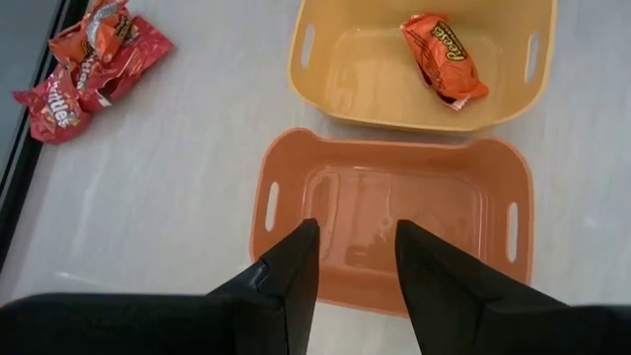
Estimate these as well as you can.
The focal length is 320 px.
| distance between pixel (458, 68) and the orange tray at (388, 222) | 12 cm |
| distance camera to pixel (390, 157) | 23 cm |
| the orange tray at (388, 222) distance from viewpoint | 23 cm |
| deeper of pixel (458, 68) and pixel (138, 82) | pixel (138, 82) |
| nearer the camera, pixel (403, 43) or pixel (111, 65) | pixel (403, 43) |
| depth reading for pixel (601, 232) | 20 cm |
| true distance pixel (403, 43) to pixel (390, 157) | 10 cm |
